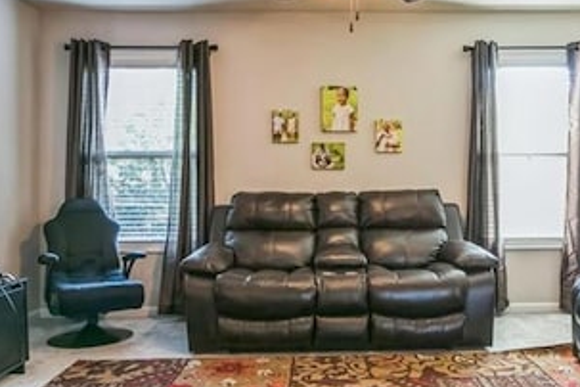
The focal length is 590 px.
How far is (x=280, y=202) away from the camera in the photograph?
15.8ft

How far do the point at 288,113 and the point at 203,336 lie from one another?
2072mm

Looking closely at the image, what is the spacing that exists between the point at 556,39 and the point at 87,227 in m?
4.25

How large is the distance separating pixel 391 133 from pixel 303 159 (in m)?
0.81

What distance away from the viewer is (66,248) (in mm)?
4750

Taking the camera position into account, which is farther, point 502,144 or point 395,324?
point 502,144

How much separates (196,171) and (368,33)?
6.30ft

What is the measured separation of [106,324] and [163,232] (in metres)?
0.87

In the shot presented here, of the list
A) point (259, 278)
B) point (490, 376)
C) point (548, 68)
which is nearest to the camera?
point (490, 376)

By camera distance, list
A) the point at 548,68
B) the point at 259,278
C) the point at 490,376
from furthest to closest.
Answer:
the point at 548,68 → the point at 259,278 → the point at 490,376

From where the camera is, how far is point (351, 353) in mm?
4019

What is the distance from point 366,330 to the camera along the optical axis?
398cm

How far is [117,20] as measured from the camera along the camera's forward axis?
5333mm

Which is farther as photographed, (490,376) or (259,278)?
(259,278)

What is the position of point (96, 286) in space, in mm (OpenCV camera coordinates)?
(-1318, 638, 4319)

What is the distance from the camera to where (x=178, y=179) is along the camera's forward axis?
5181 mm

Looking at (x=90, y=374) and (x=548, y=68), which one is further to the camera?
(x=548, y=68)

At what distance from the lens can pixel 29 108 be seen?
5285 millimetres

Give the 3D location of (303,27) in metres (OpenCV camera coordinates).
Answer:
(0.13, -1.46, 5.20)

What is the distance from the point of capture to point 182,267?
13.8 ft

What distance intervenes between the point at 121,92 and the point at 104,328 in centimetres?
200

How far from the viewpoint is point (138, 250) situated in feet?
17.5

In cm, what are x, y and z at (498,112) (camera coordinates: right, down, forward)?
(187, -73, 509)
